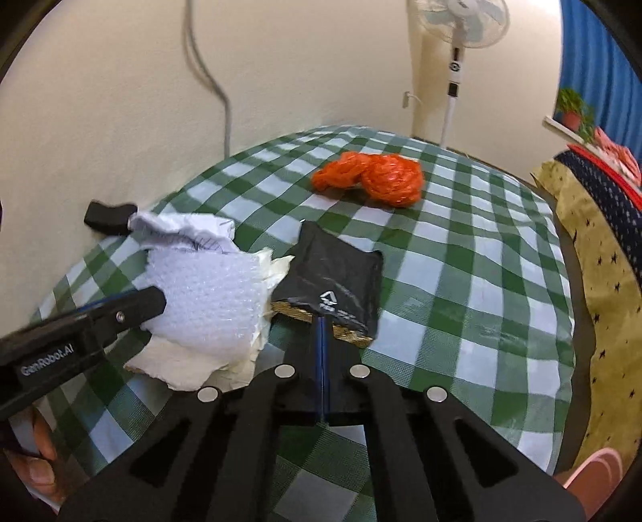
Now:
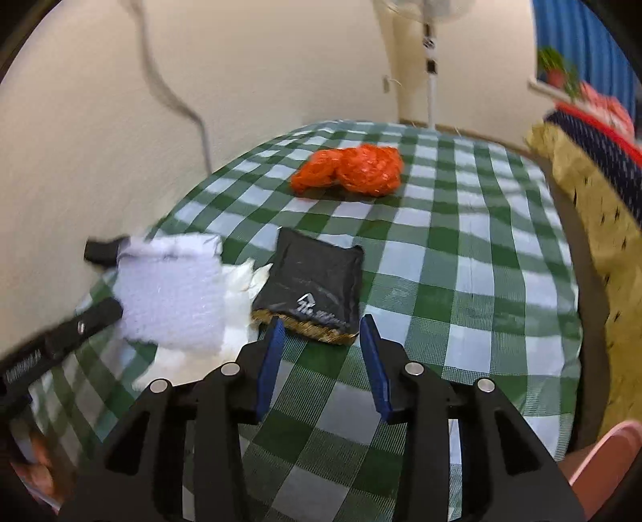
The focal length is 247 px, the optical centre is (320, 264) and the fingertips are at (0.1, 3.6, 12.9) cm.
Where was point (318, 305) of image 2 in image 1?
[339, 305]
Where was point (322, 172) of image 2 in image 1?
[349, 173]
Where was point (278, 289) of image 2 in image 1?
[300, 283]
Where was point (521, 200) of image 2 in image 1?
[529, 231]
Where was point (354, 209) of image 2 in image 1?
[374, 215]
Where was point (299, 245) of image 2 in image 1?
[323, 241]
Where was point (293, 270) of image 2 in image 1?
[316, 266]
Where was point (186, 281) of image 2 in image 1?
[206, 264]
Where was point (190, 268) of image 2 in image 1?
[210, 250]
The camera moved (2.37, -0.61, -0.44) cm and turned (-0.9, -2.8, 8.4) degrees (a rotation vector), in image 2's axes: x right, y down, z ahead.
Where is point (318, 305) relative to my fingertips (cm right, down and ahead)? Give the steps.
Match in image 1: (339, 305)
Lens distortion: small
With the camera's turn undone = (339, 305) rotated by (0.9, 2.8, -8.4) degrees = (357, 297)
Parallax in x = 357 - 318 = 39 px
Pixels from centre = 357 - 320 = 37 px
Depth = (focal length × move right - pixels from centre × move ahead) / parallax = (247 × 2.37 - 37 × (-0.44)) / 39 = (585.39 - (-16.28)) / 39 = 601.67 / 39 = 15.4 cm
Right of the camera = (x - centre x) × depth / focal length = (318 - 320) × 15.4 / 247 = -0.1 cm
Down from the camera = (y - centre y) × depth / focal length = (305 - 264) × 15.4 / 247 = 2.6 cm
Offset = (right, down, depth) - fingertips = (-0.1, 2.6, 15.4) - (0.1, 3.6, 12.9) = (-0.2, -1.0, 2.5) cm
Would closing now pinch that exact spot? no
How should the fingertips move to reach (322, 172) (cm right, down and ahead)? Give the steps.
Match in image 1: (349, 173)
Lens distortion: small
With the camera's turn undone = (349, 173) rotated by (0.9, 2.8, -8.4) degrees = (347, 164)
Parallax in x = 347 - 322 = 25 px
Pixels from centre = 347 - 320 = 27 px
Depth = (focal length × move right - pixels from centre × move ahead) / parallax = (247 × 2.37 - 27 × (-0.44)) / 25 = (585.39 - (-11.88)) / 25 = 597.27 / 25 = 23.9 cm
Right of the camera ≈ 0.2 cm
Down from the camera ≈ -9.3 cm
Offset = (right, down, depth) - fingertips = (0.2, -9.3, 23.9) - (0.1, 3.6, 12.9) = (0.1, -12.9, 11.0) cm
Would closing now pinch that exact spot? no
